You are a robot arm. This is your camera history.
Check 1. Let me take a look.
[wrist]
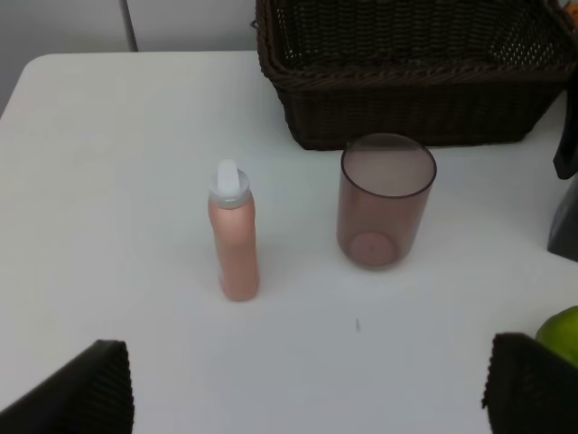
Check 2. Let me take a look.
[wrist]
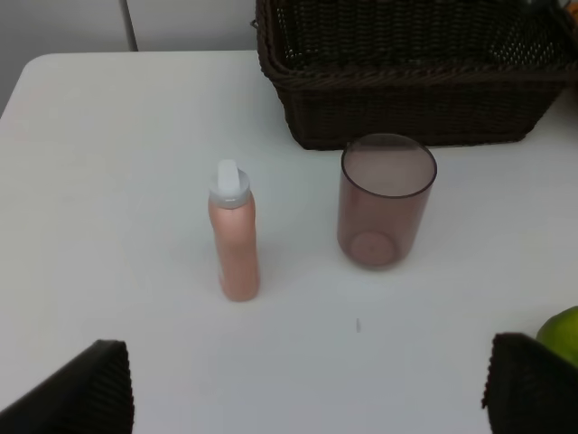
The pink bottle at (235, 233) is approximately 0.029 metres in width.
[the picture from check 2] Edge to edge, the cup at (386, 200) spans 0.065 metres.
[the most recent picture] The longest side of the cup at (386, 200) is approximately 0.109 metres.
